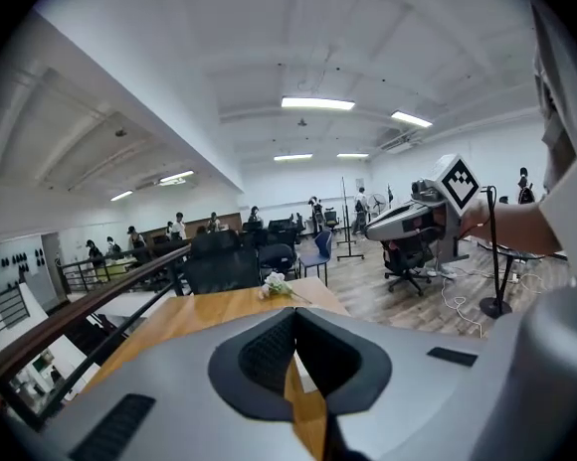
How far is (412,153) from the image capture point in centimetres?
362.5

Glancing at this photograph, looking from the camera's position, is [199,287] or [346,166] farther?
[346,166]

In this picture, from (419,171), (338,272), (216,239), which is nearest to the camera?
(216,239)

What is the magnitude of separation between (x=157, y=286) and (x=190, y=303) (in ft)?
10.152

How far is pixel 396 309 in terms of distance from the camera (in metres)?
1.334

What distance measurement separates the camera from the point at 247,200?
538.7 centimetres

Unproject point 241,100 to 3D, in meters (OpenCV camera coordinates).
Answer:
(-0.962, -2.619, 2.428)

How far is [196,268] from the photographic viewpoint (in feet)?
2.957

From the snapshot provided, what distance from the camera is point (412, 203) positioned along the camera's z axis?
0.693 ft

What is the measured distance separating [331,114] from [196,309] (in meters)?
4.215

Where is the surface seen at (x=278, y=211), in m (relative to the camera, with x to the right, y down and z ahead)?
(-0.397, -0.733, 5.620)

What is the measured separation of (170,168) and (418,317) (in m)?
6.469

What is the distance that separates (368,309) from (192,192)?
6.057m

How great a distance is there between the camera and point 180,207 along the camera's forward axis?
190.46 inches

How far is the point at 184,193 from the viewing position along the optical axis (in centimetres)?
483.8

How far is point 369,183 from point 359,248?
12.097 ft

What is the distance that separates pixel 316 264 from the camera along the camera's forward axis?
6.691ft

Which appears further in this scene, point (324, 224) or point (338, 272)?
point (324, 224)

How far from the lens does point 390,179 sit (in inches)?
183.88

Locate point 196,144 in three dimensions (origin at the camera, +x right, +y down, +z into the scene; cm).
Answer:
(-119.7, -112.4, 164.3)

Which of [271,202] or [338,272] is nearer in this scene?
[338,272]

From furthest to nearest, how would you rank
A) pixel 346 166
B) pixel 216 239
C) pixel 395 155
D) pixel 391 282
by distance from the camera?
pixel 346 166
pixel 395 155
pixel 391 282
pixel 216 239

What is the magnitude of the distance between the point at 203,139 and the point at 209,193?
3.587m
